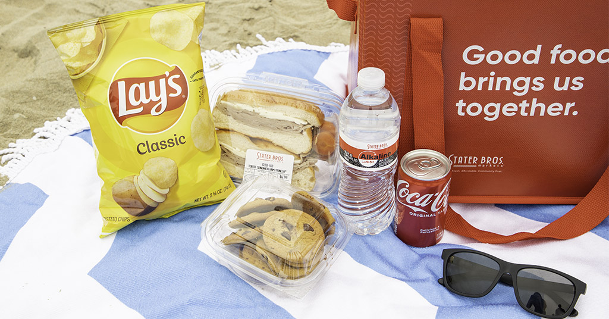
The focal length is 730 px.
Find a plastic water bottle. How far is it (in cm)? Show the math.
Position in the image: (369, 153)
Endpoints: (367, 234), (370, 68)
Span in pixels = sqrt((370 - 367)**2 + (234 - 68)**2) = 166 px
True span ~ 19.2 cm
Depth = focal length * true span / span in pixels = 730 * 19.2 / 166 = 84.4 cm
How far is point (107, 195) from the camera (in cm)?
85.1
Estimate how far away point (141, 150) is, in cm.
84.1
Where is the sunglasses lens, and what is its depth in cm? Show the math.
Position in the image: (471, 272)
Endpoints: (446, 271), (498, 274)
Span in pixels = sqrt((498 - 446)**2 + (274 - 271)**2) = 52 px
True span ~ 5.7 cm
Depth = focal length * true span / span in pixels = 730 * 5.7 / 52 = 80.0 cm
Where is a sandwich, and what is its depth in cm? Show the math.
Position in the image: (268, 131)
Endpoints: (212, 113), (315, 147)
Span in pixels = sqrt((315 - 212)**2 + (147 - 113)**2) = 108 px
True span ~ 13.5 cm
Depth = focal length * true span / span in pixels = 730 * 13.5 / 108 = 91.2 cm
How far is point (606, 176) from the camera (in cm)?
84.7
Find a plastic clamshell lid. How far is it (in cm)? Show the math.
Position in the image: (275, 235)
Endpoints: (203, 222), (344, 247)
Span in pixels = sqrt((344 - 203)**2 + (247 - 222)**2) = 143 px
True span ~ 15.3 cm
Depth = focal length * true span / span in pixels = 730 * 15.3 / 143 = 78.1 cm
